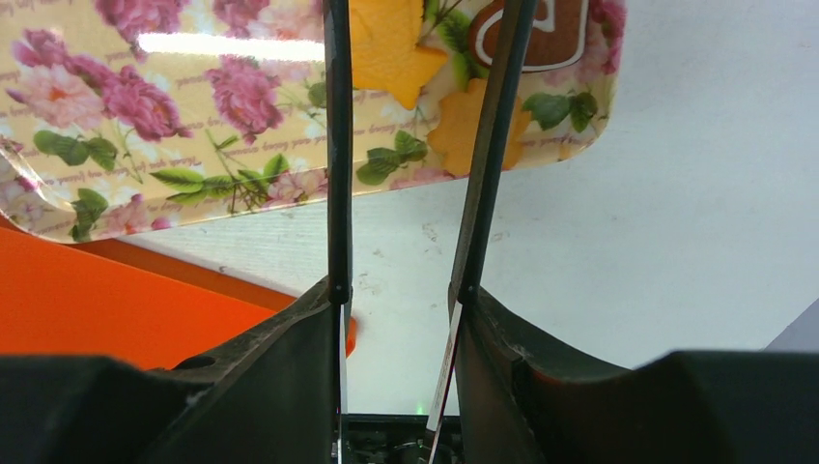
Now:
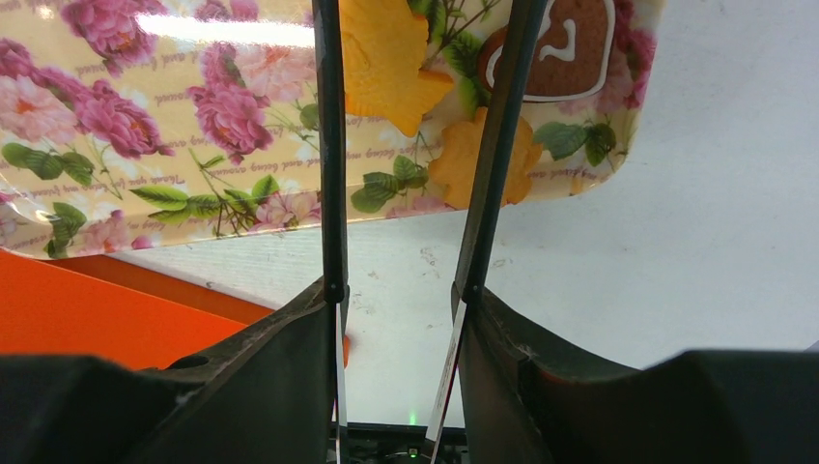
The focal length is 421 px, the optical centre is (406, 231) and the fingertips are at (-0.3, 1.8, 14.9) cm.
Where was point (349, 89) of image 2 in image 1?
[354, 62]
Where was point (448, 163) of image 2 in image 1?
[445, 132]
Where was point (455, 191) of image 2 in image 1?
[453, 158]
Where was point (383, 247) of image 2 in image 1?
[387, 223]
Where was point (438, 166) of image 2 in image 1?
[436, 135]
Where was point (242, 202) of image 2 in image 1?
[255, 181]
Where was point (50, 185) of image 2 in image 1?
[76, 171]
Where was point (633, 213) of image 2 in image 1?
[618, 181]
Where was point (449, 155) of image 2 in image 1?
[445, 124]
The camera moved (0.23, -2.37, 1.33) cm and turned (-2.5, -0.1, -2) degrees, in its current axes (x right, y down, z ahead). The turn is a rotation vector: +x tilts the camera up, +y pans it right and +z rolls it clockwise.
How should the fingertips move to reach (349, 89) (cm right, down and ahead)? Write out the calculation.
In image 1: (354, 62)
Lens distortion: small
With the camera's turn undone = (354, 62) rotated by (2.5, 0.1, 2) degrees = (360, 39)
Shift in y = 39 − 89 = -50 px
Pixels from centre = 39 − 231 = -192 px
Depth = (focal length × move down − pixels from centre × move ahead) ÷ shift = (421 × (-2.37) − (-192) × 1.33) ÷ (-50) = (-997.77 − (-255.36)) ÷ (-50) = -742.41 ÷ (-50) = 14.8 cm
Right of the camera = (x − centre x) × depth ÷ focal length = (349 − 406) × 14.8 ÷ 421 = -2.0 cm
Down from the camera = (y − centre y) × depth ÷ focal length = (89 − 231) × 14.8 ÷ 421 = -5.0 cm
From the fingertips = (right, down, depth) − fingertips = (-2.0, -5.0, 14.8) − (-0.3, 1.8, 14.9) = (-1.7, -6.8, -0.1) cm
If I closed now, would that point be between the fingertips? no
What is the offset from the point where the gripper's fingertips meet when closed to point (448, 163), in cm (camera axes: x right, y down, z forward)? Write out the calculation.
In image 1: (445, 132)
Lens distortion: small
With the camera's turn undone = (445, 132) rotated by (2.5, 0.1, 2) degrees = (450, 114)
Shift in y = 114 − 163 = -49 px
Pixels from centre = 114 − 231 = -117 px
Depth = (focal length × move down − pixels from centre × move ahead) ÷ shift = (421 × (-2.37) − (-117) × 1.33) ÷ (-49) = (-997.77 − (-155.61)) ÷ (-49) = -842.16 ÷ (-49) = 17.2 cm
Right of the camera = (x − centre x) × depth ÷ focal length = (448 − 406) × 17.2 ÷ 421 = 1.7 cm
Down from the camera = (y − centre y) × depth ÷ focal length = (163 − 231) × 17.2 ÷ 421 = -2.8 cm
From the fingertips = (right, down, depth) − fingertips = (1.7, -2.8, 17.2) − (-0.3, 1.8, 14.9) = (2.0, -4.6, 2.3) cm
If I closed now, would that point be between the fingertips? no
